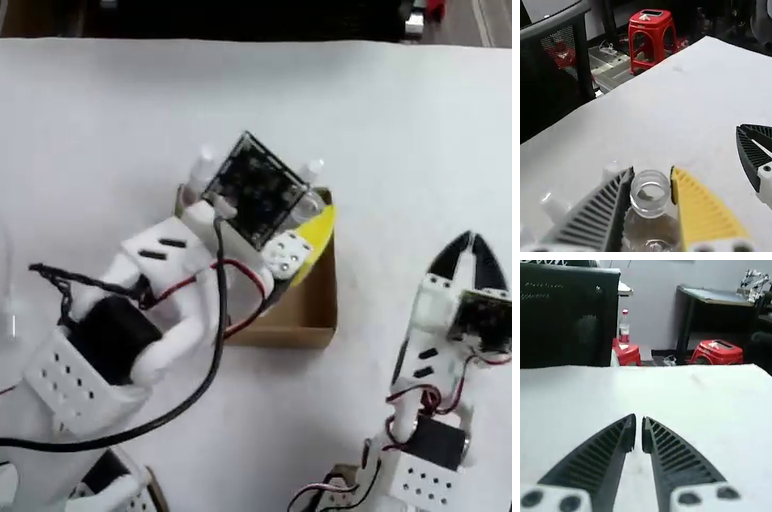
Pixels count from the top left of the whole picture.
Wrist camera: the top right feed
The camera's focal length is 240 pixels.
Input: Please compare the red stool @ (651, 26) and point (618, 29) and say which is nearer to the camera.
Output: The red stool @ (651, 26).
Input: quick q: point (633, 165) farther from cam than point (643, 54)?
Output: No.
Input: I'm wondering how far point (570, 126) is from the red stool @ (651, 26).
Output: 129.4 centimeters.
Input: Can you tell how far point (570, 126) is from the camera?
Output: 49.4 centimeters.
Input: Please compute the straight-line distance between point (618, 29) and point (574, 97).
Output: 177.9 centimeters.
